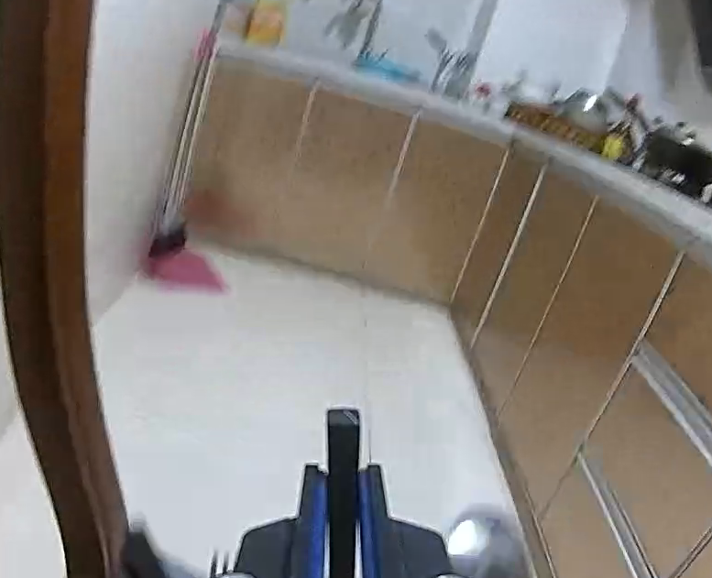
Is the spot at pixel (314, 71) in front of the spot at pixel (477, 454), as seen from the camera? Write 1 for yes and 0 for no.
0
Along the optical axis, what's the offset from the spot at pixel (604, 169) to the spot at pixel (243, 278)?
0.73 metres
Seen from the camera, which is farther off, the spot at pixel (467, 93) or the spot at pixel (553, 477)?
the spot at pixel (467, 93)
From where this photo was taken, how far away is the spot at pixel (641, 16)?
1.87 metres
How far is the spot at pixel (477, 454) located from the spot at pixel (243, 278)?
1.03 metres
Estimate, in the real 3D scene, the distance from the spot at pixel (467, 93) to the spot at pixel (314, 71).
0.59 metres
